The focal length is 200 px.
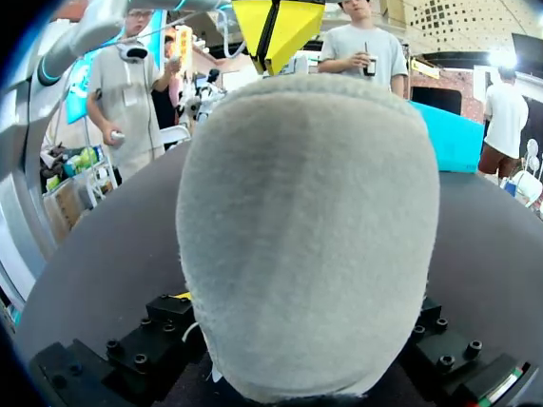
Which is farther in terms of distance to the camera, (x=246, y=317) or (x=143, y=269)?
(x=143, y=269)

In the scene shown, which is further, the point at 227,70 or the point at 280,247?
the point at 227,70

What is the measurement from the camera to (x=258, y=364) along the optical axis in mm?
42

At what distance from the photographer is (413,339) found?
43 mm

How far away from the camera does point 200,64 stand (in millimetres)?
3908

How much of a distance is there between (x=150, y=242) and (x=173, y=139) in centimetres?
193.9

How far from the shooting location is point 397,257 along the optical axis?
38mm

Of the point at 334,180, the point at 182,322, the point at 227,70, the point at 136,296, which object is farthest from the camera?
the point at 227,70

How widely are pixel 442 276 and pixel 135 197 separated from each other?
1.509 feet

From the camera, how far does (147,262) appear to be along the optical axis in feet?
0.546

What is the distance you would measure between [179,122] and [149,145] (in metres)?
3.583

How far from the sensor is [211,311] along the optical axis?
4.9 cm

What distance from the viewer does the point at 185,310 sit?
65 millimetres

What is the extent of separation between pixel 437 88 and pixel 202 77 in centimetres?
667.1

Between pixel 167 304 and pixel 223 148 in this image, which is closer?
pixel 223 148

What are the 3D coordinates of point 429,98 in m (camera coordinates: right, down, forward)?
(4.675, -3.373, 4.069)

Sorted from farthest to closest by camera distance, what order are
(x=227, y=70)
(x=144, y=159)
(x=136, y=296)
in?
(x=227, y=70), (x=144, y=159), (x=136, y=296)

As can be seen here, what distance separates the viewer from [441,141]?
11.43 inches

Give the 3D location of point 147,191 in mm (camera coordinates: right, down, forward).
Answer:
(-240, -26, 334)

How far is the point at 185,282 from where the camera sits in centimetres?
14.5

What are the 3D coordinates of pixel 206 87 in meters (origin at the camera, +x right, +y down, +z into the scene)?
(-1.019, -1.753, 2.550)

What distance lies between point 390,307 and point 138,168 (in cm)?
105.3
